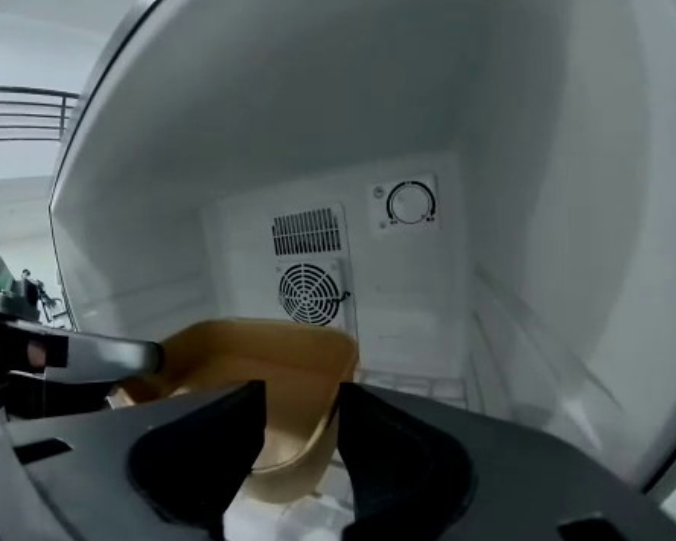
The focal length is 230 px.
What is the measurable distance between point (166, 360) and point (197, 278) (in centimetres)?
20.1

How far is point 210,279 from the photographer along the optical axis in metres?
0.33

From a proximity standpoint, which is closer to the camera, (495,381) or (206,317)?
(495,381)

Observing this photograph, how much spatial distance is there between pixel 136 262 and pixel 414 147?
332mm

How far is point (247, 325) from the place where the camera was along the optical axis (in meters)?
0.16

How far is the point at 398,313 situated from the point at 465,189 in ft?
0.45

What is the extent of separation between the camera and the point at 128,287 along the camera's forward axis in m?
0.21

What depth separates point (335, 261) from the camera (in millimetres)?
256

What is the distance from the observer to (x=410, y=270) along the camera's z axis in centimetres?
23.4

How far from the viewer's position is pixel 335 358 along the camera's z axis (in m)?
0.15

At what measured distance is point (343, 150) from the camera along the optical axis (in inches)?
7.67

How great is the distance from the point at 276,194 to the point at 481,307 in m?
0.24

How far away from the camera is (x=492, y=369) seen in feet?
0.42

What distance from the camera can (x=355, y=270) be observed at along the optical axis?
0.838 feet

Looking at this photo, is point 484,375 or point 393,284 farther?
point 393,284

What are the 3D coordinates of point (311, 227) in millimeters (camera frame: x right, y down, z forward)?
(-30, -49, 262)

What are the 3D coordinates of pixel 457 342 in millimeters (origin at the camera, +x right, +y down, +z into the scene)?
(126, 73, 228)

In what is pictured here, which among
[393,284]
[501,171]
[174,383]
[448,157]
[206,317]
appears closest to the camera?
[501,171]

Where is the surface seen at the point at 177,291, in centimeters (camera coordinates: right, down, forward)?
(-22.4, 3.0, 27.5)

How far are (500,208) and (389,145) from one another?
11.5 cm

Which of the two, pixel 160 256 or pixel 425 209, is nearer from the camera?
pixel 425 209

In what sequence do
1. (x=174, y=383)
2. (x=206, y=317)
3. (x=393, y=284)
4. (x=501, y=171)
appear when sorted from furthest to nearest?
1. (x=206, y=317)
2. (x=393, y=284)
3. (x=174, y=383)
4. (x=501, y=171)

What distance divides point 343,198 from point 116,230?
266 millimetres
